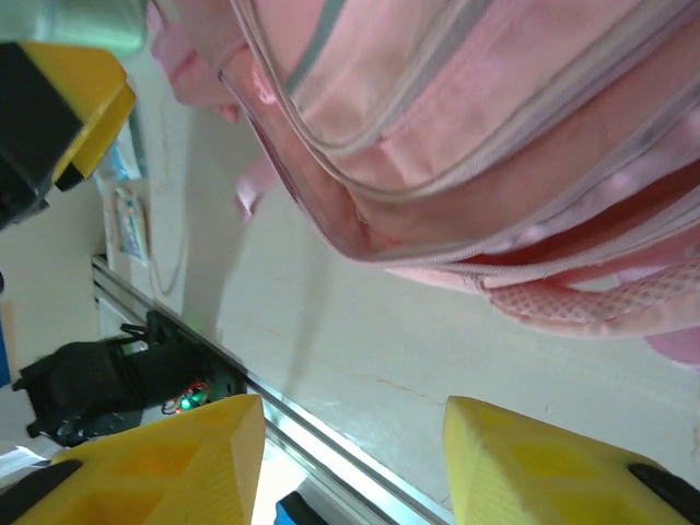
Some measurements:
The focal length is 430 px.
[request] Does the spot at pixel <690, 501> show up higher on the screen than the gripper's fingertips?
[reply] no
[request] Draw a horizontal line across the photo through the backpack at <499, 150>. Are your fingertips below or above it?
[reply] below
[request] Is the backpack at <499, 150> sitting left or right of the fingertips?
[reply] right
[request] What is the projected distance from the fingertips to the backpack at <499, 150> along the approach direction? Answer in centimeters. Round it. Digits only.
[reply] 8
